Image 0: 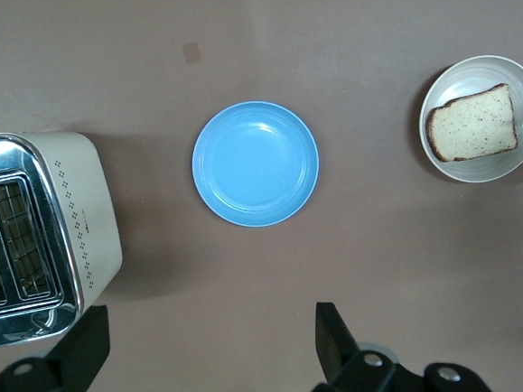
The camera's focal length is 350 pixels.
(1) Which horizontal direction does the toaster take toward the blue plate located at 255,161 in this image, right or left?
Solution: right
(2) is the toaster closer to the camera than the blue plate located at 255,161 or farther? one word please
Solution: closer
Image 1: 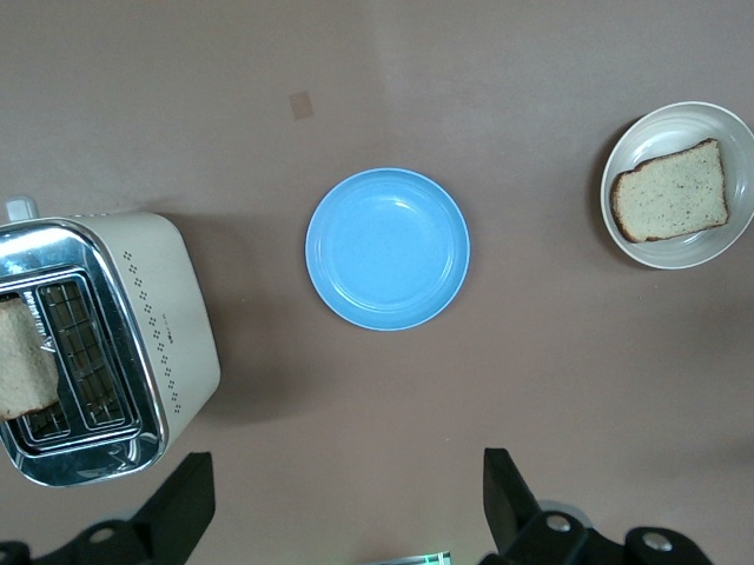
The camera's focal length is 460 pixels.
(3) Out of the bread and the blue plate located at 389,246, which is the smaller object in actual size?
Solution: bread
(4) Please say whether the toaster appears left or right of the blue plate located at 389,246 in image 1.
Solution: left
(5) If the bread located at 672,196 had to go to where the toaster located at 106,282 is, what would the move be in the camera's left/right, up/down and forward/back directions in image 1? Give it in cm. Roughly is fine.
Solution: left: 60, then down: 11, then back: 16
